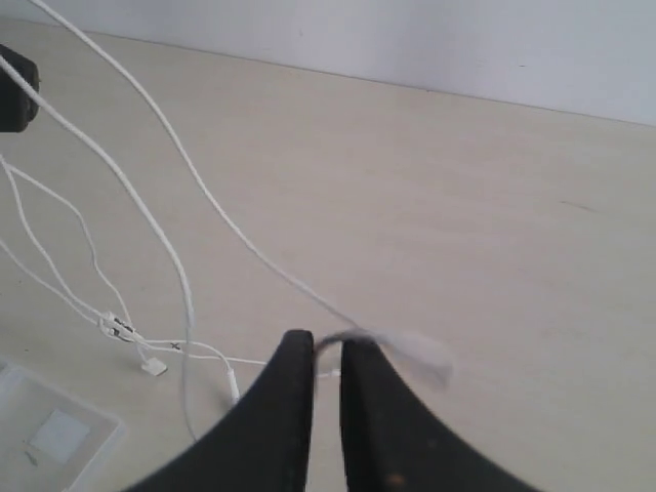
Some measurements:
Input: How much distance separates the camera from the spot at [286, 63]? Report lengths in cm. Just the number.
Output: 61.9
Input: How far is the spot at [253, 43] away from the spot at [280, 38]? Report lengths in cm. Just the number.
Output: 3.9
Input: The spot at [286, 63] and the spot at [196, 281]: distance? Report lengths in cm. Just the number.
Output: 32.9
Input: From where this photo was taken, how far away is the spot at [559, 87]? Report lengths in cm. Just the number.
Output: 50.8
